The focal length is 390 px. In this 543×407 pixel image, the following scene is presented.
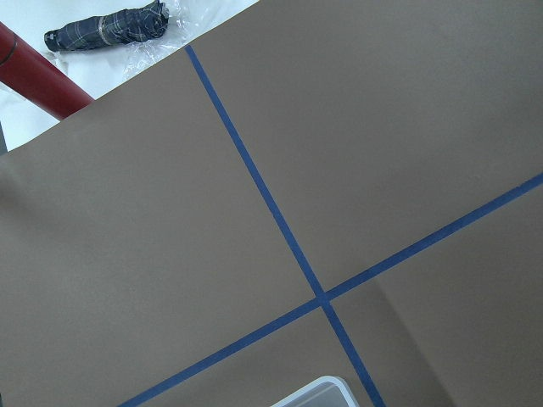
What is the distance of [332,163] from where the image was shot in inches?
18.13

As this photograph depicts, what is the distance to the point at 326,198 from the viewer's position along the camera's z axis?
0.450 metres

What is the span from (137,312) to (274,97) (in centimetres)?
31.0

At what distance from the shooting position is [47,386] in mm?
462

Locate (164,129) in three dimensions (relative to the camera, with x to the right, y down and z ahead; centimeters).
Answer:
(-14.4, -10.2, 52.8)

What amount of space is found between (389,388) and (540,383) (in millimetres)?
134

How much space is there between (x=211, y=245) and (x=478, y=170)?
0.307m

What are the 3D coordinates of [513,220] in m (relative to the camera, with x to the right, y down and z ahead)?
(0.244, 0.015, 0.398)

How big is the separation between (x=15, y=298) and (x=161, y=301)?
0.206m

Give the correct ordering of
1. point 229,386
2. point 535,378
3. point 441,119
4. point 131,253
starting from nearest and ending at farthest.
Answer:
point 535,378 → point 229,386 → point 441,119 → point 131,253

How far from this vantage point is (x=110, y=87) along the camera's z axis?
696 millimetres

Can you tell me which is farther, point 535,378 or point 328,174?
point 328,174

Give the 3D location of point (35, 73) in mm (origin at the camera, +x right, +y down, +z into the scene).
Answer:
(-327, -183, 543)

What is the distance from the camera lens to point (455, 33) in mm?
471

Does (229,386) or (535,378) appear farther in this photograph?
(229,386)

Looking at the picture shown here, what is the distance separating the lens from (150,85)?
21.83 inches

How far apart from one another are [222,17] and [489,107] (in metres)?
0.457

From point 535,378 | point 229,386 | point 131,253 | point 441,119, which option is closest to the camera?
point 535,378

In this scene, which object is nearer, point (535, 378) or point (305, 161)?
point (535, 378)

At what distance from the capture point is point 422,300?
397 millimetres

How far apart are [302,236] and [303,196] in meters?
0.047

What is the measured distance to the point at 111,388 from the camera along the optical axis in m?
0.444

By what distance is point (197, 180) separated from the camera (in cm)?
49.5
